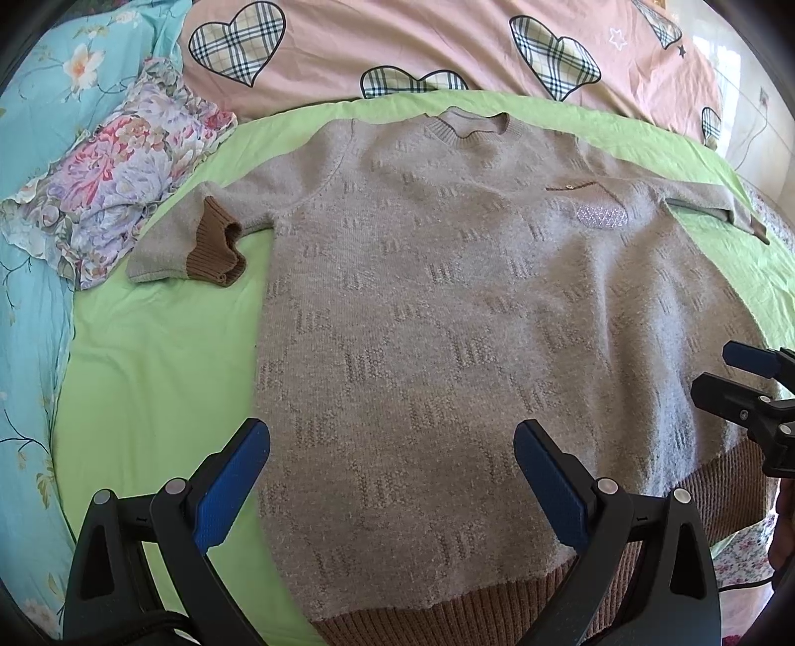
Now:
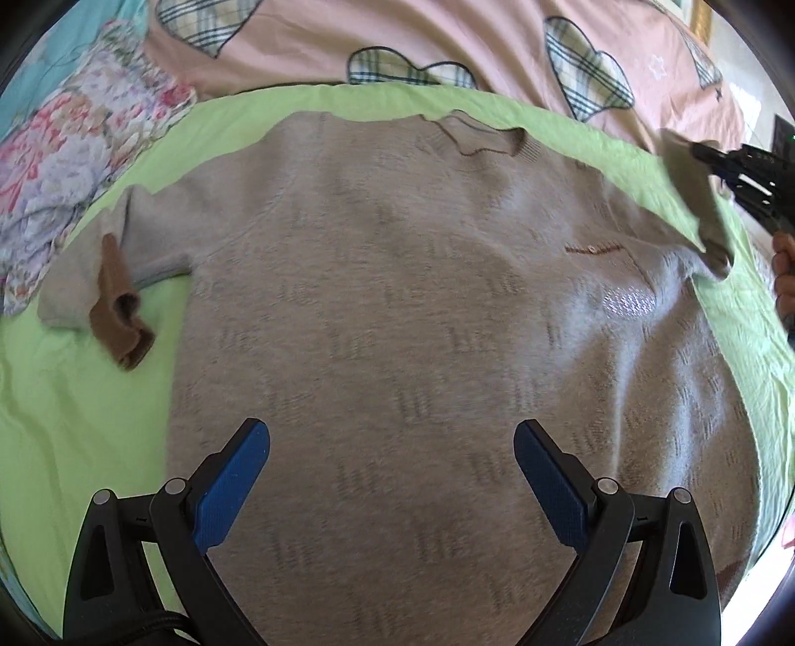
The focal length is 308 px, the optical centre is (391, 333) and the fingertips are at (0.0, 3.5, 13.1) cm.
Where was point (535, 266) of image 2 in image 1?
[519, 196]
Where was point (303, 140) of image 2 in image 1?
[341, 139]
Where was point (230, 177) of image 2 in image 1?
[288, 168]
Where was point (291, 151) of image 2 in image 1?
[333, 146]
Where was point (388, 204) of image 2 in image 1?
[409, 172]
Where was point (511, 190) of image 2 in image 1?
[499, 156]
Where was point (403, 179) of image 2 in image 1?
[417, 156]
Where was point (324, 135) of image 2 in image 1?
[355, 134]
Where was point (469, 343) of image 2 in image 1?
[473, 235]
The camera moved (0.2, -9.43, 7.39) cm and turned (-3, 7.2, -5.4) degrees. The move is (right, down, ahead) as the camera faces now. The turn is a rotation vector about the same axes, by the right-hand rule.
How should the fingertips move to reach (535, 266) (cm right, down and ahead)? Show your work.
In image 1: (519, 196)
Lens distortion: too large to triangulate
Depth by eye ≈ 20.6 cm
Right of the camera ≈ 10.7 cm
Down from the camera ≈ -5.0 cm
From the fingertips = (right, down, depth) - fingertips = (10.7, -5.0, 20.6) - (0.0, 3.5, 13.1) = (10.7, -8.5, 7.5) cm
Between the fingers? no
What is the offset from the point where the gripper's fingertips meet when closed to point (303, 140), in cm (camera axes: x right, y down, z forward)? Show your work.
In image 1: (341, 139)
Lens distortion: too large to triangulate
Depth by eye ≈ 24.0 cm
Right of the camera ≈ -8.3 cm
Down from the camera ≈ -18.2 cm
From the fingertips = (right, down, depth) - fingertips = (-8.3, -18.2, 24.0) - (0.0, 3.5, 13.1) = (-8.3, -21.7, 10.9) cm
Between the fingers? no
